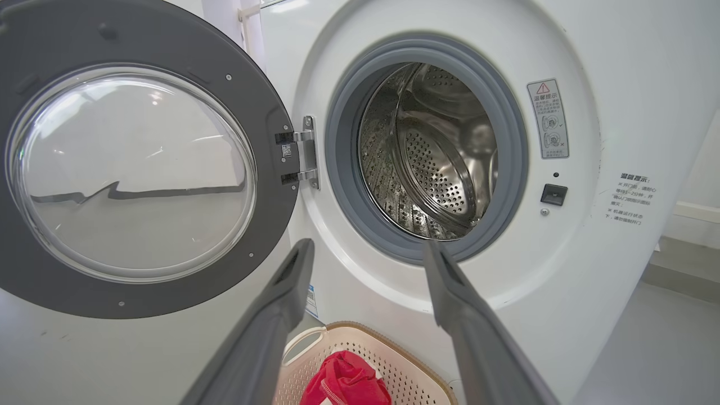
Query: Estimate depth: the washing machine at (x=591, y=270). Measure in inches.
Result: 11.0 in.
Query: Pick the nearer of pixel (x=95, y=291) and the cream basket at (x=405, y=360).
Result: Pixel (x=95, y=291).
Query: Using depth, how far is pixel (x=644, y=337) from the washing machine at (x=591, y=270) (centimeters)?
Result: 66.5 cm.
